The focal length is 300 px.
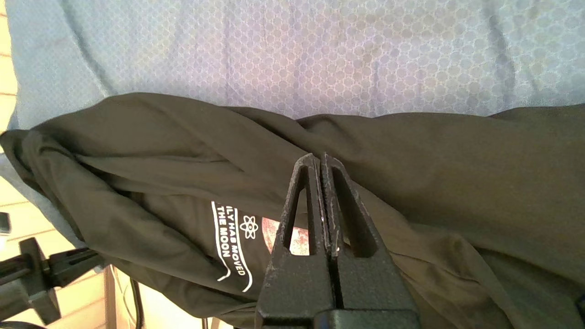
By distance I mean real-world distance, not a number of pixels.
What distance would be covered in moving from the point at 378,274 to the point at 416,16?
18.9cm

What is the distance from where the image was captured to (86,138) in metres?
0.346

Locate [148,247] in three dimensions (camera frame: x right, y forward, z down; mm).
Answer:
(-138, 276, 77)

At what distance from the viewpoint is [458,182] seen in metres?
0.173

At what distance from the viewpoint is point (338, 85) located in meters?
0.225

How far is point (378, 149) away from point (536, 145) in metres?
0.083

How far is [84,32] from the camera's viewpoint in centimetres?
34.9

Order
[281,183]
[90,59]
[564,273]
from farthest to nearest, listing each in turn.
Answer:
[90,59], [281,183], [564,273]

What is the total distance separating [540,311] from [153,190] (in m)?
0.315

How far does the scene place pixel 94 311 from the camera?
4.312ft

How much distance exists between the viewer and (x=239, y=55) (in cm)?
26.1

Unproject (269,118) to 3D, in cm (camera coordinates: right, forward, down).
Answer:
(-2.0, 23.4, -3.8)

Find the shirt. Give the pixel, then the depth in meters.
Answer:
(160,151), 0.295 meters

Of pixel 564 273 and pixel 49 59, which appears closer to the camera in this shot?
pixel 564 273

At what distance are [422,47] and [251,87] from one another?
0.139m

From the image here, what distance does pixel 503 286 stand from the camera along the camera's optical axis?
16.0 cm

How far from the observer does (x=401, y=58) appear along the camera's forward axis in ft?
0.671

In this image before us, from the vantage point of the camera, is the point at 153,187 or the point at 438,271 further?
the point at 153,187
